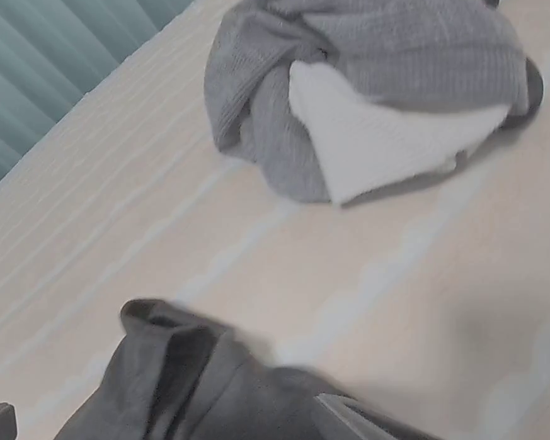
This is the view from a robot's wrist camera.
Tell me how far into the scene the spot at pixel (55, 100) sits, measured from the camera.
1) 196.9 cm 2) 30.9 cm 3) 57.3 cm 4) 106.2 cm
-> 4
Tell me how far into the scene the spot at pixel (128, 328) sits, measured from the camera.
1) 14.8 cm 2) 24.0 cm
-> 1
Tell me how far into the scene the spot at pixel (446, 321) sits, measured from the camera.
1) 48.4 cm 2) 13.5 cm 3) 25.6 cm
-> 2
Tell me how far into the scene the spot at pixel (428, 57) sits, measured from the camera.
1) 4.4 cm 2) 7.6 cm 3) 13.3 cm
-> 3
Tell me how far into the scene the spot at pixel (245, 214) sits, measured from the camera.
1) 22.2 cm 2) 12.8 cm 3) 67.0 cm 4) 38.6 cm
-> 1
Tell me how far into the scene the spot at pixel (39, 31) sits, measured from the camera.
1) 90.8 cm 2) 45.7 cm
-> 1
